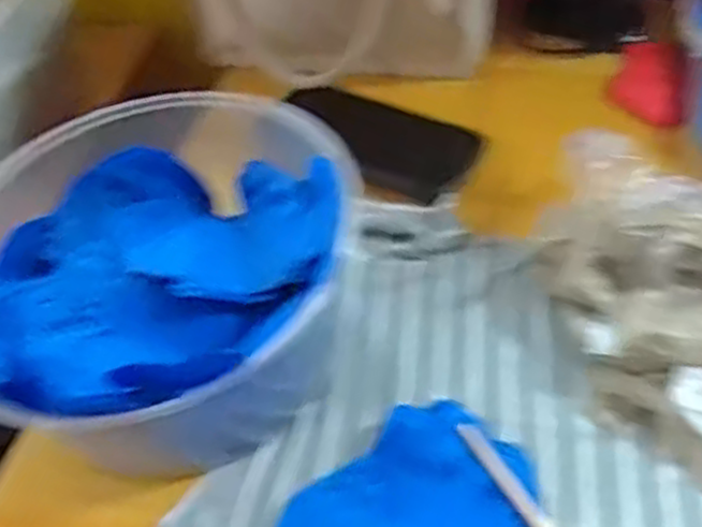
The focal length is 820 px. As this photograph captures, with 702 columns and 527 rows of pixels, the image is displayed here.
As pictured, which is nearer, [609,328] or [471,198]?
[609,328]

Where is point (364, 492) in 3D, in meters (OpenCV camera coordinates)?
(0.007, 0.116, 0.419)

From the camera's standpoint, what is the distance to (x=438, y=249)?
528 millimetres

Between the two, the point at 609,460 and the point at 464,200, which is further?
the point at 464,200

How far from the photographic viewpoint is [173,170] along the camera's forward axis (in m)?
0.555

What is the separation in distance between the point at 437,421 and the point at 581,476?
0.079 metres

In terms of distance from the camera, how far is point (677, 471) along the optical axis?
1.357 ft

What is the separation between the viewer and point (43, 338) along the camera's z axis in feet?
1.483

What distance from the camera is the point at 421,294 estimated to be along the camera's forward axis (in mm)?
512

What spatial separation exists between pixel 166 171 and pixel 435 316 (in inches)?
8.02

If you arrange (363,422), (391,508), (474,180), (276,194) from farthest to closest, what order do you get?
(474,180)
(276,194)
(363,422)
(391,508)

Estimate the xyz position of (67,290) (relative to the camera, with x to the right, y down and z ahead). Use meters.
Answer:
(-0.165, 0.016, 0.490)

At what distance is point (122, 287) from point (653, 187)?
30.5 centimetres

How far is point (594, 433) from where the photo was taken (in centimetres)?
43.1

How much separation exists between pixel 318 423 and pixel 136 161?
8.45 inches

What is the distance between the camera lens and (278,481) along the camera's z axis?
438mm

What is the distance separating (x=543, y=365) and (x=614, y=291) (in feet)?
0.191

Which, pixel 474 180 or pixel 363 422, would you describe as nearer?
pixel 363 422

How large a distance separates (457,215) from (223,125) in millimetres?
207

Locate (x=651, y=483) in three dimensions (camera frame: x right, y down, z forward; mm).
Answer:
(153, 112, 411)

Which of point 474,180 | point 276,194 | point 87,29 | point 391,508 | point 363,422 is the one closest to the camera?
point 391,508

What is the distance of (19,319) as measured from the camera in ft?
1.512

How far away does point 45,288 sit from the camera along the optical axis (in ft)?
1.604
